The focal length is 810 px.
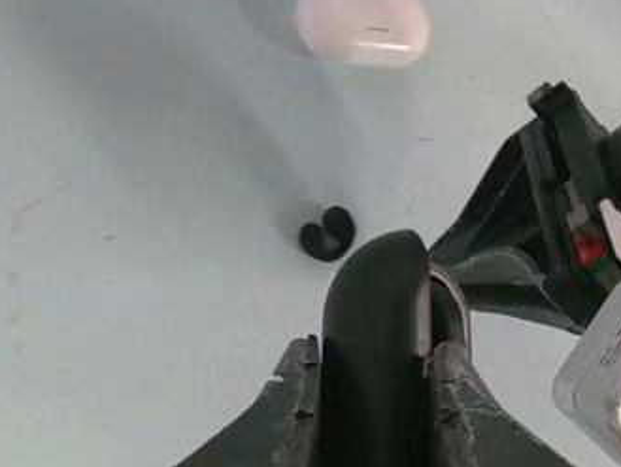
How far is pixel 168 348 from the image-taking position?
1.107ft

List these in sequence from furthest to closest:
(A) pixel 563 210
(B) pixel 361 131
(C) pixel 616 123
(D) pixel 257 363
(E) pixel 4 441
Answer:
1. (C) pixel 616 123
2. (B) pixel 361 131
3. (D) pixel 257 363
4. (E) pixel 4 441
5. (A) pixel 563 210

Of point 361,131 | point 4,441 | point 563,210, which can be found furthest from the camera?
point 361,131

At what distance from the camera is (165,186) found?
0.348 m

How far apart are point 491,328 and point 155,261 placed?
17.2 centimetres

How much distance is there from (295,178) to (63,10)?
4.63 inches

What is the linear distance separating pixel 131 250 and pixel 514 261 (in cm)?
15.4

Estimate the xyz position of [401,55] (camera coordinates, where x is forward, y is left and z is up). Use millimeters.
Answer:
(388, -44, 84)

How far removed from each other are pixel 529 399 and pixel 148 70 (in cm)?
24.5

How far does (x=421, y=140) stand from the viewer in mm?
407

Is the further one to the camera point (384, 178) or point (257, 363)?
point (384, 178)

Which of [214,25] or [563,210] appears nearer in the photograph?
[563,210]

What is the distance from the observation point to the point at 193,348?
1.119 feet

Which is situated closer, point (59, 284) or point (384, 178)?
point (59, 284)

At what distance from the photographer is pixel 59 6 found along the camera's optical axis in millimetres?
342

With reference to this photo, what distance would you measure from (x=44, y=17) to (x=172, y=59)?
0.172 ft

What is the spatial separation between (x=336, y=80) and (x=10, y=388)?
0.197 metres

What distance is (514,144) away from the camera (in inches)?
12.72

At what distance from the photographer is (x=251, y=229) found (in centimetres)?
36.0

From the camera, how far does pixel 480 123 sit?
0.424 metres

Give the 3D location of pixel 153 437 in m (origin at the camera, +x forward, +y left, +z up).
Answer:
(0.329, 0.061, -0.081)

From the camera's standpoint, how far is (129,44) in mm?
352

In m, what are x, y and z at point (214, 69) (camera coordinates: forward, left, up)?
(0.366, 0.041, 0.072)
